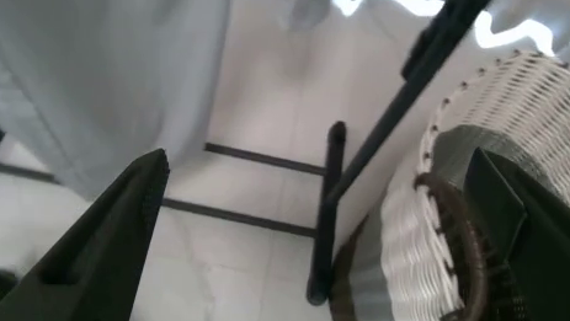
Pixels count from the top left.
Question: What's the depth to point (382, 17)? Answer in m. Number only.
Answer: 1.137

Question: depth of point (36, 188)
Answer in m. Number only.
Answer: 0.800

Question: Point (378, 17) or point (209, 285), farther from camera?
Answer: point (378, 17)

